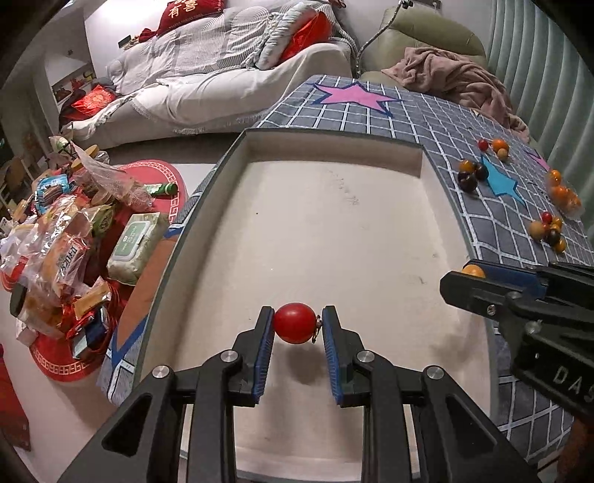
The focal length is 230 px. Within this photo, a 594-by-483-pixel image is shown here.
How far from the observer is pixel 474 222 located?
0.635ft

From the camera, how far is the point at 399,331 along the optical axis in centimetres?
13.7

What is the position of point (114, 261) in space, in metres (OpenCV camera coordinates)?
(-0.356, 0.013, 0.334)

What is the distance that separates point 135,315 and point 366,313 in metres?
0.175

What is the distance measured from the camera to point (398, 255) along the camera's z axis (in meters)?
0.171

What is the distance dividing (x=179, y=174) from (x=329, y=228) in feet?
1.897

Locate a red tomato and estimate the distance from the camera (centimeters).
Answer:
(294,322), 10.8 centimeters

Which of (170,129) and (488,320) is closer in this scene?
(488,320)

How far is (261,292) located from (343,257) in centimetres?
6.6

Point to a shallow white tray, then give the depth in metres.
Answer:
(333, 230), 0.184 metres

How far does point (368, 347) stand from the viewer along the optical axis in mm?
132

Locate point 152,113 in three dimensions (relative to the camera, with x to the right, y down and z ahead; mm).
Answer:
(-907, -865, 994)

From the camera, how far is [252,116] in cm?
95.3

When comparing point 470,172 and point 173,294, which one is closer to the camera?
point 173,294

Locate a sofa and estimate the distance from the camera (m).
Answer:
[222, 85], 0.862 m

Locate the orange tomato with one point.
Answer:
(473, 270)

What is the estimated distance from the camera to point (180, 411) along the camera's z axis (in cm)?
6.0

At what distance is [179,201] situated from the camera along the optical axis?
503mm

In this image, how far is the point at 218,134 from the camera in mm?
1337

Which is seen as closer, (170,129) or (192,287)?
(192,287)

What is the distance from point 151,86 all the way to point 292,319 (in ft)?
6.473

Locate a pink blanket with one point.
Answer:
(452,78)
